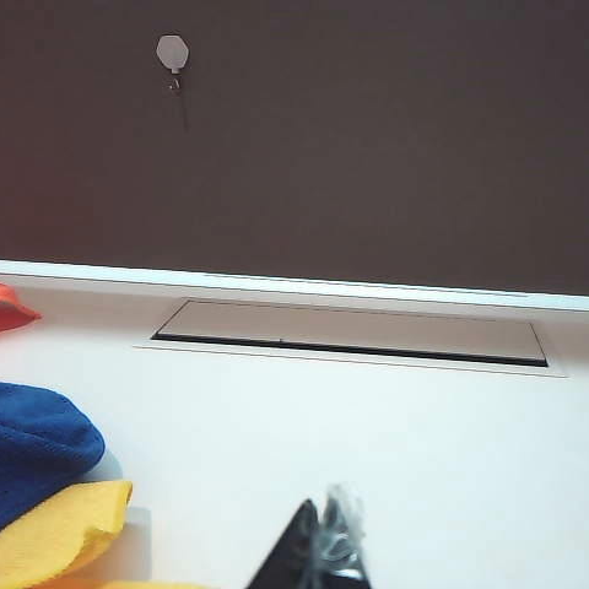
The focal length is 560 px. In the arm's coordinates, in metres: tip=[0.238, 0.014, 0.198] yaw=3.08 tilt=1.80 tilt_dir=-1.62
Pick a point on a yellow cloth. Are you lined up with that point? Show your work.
Yellow cloth: at (69, 528)
Spot straight below the gripper: below the picture
Offset right in the picture ~ -0.139 m
Offset up in the picture ~ 0.139 m
Picture right, in the arm's axes = (cos(yaw), sin(yaw)) = (cos(3.08), sin(3.08)) = (-0.998, 0.062)
Picture up, in the arm's axes = (-sin(yaw), cos(yaw)) = (-0.062, -0.998)
Move = offset right * picture right + offset up * picture up = -0.139 * (-0.998, 0.062) + 0.139 * (-0.062, -0.998) = (0.130, -0.147) m
Goal = tip + move = (0.238, 0.014) + (0.130, -0.147) = (0.368, -0.133) m
Length of the move = sqrt(0.130**2 + (-0.147)**2) = 0.196 m
Lined up (within 0.02 m)? 0.196 >= 0.02, so no
